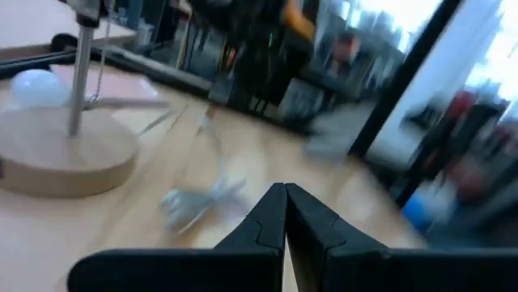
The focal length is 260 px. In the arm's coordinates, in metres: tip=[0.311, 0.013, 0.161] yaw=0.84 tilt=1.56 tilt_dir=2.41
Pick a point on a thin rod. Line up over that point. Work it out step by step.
Thin rod: at (81, 73)
Spot straight below the gripper: below the image
Error right in the image ~ -0.188 m
Error up in the image ~ 0.172 m
Image right, in the arm's axes = (cos(yaw), sin(yaw)) = (cos(0.84), sin(0.84)) = (0.667, 0.745)
Image up, in the arm's axes = (-sin(yaw), cos(yaw)) = (-0.745, 0.667)
Move = error right * image right + error up * image up = -0.188 * (0.667, 0.745) + 0.172 * (-0.745, 0.667) = (-0.254, -0.025) m
Target = tip + move = (0.311, 0.013) + (-0.254, -0.025) = (0.057, -0.012) m
Length of the move = sqrt((-0.254)**2 + (-0.025)**2) = 0.255 m
Lined up before moving (within 0.02 m)? 0.255 >= 0.02, so no
